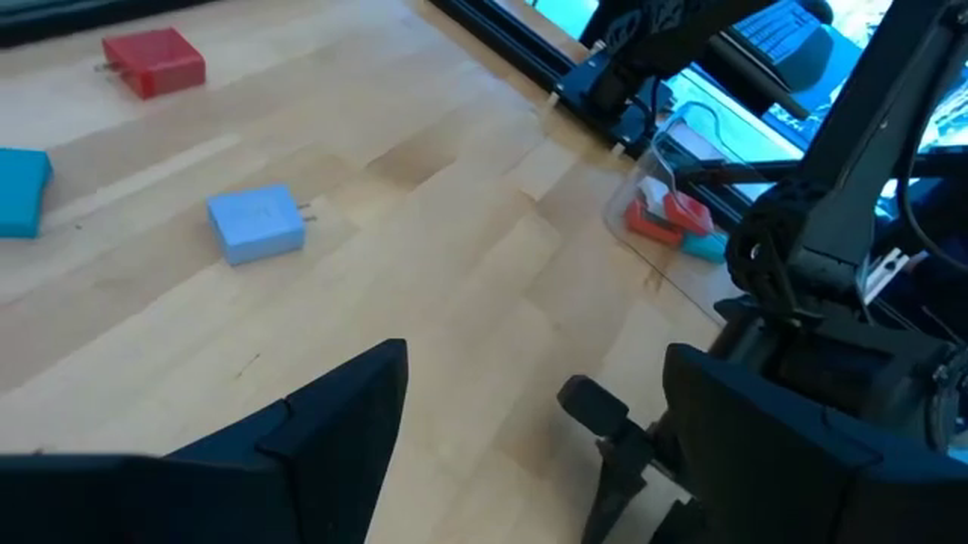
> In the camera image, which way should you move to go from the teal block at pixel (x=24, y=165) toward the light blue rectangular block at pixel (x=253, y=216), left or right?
right
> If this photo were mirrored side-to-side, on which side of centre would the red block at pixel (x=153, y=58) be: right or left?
right
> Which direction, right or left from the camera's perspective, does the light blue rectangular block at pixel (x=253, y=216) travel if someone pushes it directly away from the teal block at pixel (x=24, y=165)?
right
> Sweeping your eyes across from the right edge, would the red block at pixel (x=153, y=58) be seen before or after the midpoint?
after
